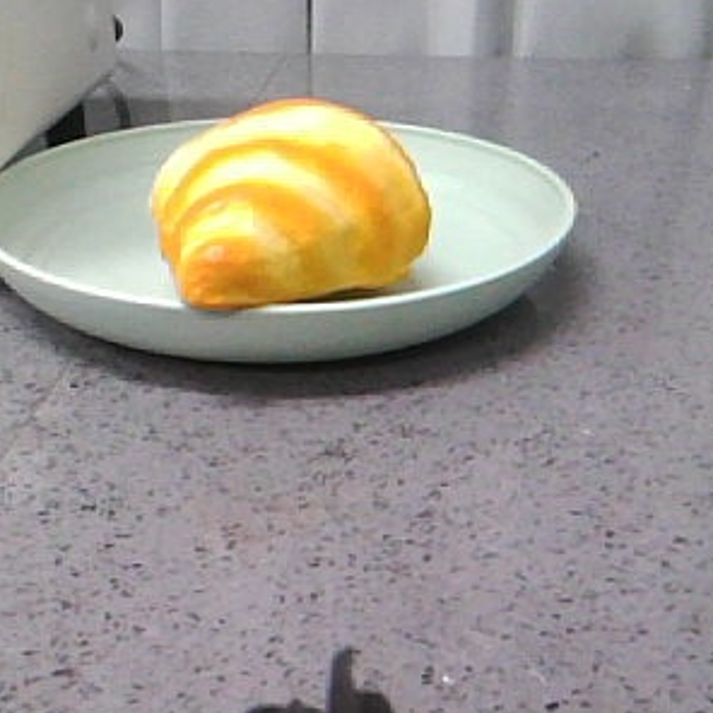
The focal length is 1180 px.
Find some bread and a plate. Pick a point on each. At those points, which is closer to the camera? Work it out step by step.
Bread: at (287, 205), depth ≈ 31.1 cm
Plate: at (499, 217), depth ≈ 41.5 cm
Comparison: 31.1 < 41.5
Answer: bread
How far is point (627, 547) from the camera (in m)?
0.263
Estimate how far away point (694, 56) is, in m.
0.695
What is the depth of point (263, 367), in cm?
34.4
